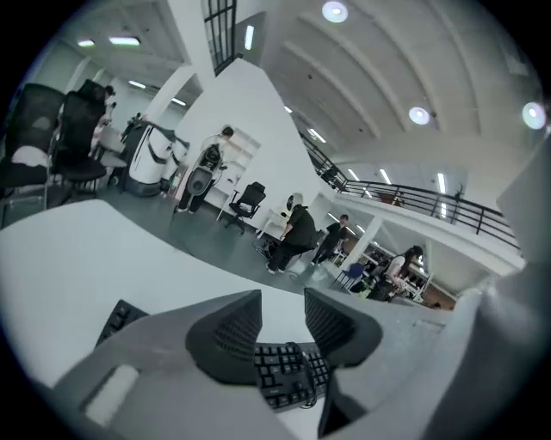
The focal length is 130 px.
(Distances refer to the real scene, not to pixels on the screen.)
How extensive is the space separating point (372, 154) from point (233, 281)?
689.6 centimetres

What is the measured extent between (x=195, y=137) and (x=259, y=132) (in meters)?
1.44

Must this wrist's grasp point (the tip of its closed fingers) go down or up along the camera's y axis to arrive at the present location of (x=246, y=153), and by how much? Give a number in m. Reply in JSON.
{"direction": "up", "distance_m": 1.634}

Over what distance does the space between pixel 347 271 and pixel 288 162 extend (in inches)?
131.81

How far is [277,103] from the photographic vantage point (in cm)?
245.7

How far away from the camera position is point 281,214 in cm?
330.6

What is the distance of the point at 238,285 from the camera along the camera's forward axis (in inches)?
15.59

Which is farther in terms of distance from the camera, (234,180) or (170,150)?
(234,180)

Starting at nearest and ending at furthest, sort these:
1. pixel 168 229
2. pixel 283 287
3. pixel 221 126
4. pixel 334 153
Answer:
pixel 168 229 → pixel 283 287 → pixel 221 126 → pixel 334 153

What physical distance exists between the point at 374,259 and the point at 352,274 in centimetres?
76.5

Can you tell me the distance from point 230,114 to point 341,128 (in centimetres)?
548.5

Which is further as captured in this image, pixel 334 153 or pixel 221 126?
pixel 334 153

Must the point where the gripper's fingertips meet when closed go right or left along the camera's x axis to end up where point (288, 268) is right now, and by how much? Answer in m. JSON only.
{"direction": "right", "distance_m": 0.188}

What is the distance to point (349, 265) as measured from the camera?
3.42 metres

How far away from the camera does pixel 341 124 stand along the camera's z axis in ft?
16.11

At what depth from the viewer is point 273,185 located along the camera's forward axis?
10.240 feet

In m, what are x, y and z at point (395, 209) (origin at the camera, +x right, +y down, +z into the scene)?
(3.144, -0.391, 2.804)

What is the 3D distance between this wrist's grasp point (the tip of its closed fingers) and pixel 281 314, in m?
0.37

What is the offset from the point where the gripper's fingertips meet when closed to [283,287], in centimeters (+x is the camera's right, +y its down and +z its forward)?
(5.9, 94.5, 178.6)

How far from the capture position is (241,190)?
2.93 m

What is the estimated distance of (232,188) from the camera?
266.9cm

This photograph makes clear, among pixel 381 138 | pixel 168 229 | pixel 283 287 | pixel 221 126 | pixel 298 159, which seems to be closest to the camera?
pixel 168 229

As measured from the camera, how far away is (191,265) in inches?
13.48

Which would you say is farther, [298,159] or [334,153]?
[334,153]

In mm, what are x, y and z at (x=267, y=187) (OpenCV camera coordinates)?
(-295, -882, 3099)

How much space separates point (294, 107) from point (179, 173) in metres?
6.78

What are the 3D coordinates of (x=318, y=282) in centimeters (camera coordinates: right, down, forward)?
(91.6, 136.4, 278.2)
